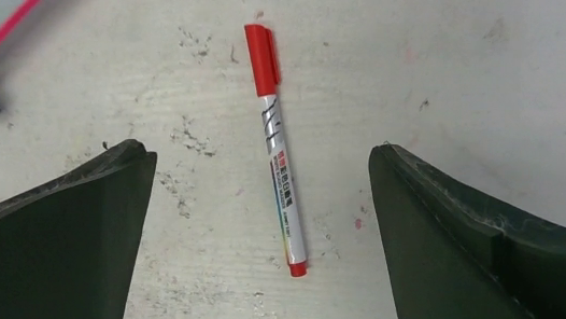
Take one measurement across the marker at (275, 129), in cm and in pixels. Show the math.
Physical size ≈ 14.1 cm
Edge pixels: (257, 25), (302, 275)
Size in pixels = √((302 − 257)² + (275 − 25)²) = 254 px
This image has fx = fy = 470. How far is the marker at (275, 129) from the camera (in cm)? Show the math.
Distance from the camera = focal length × physical size ÷ size in pixels = 470 × 14.1 ÷ 254 = 26.1 cm
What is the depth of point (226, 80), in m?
0.277
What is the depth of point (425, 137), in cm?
25.5
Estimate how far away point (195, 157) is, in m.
0.277
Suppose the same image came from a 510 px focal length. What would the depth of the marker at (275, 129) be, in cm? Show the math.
Distance from the camera = focal length × physical size ÷ size in pixels = 510 × 14.1 ÷ 254 = 28.3 cm
